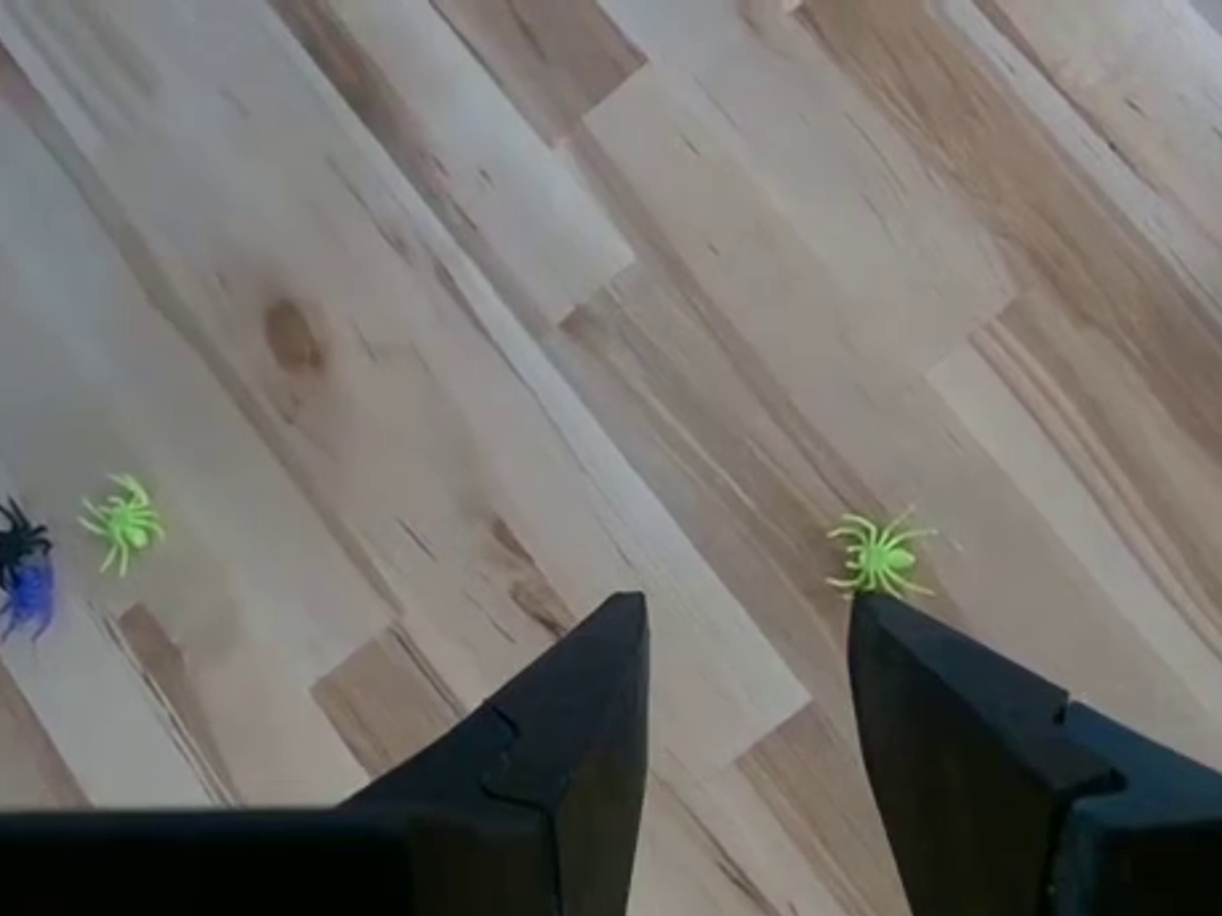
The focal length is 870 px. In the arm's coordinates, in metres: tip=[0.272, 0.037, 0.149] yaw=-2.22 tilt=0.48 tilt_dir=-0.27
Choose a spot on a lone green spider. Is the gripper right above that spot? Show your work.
Lone green spider: pixel (879, 555)
Where the gripper would land: (811, 583)
Offset right in the picture ≈ 0.021 m
Offset up in the picture ≈ 0.009 m
Picture right, in the arm's axes = (cos(yaw), sin(yaw)) = (cos(-2.22), sin(-2.22)) = (-0.605, -0.797)
Picture up, in the arm's axes = (-sin(yaw), cos(yaw)) = (0.797, -0.605)
Move = offset right × picture right + offset up × picture up = 0.021 × (-0.605, -0.797) + 0.009 × (0.797, -0.605) = (-0.006, -0.022) m
Target = tip + move = (0.272, 0.037) + (-0.006, -0.022) = (0.266, 0.015) m
Distance to move = √((-0.006)² + (-0.022)²) = 0.023 m
Lined up (within 0.02 m)? 0.023 ≥ 0.02, so no
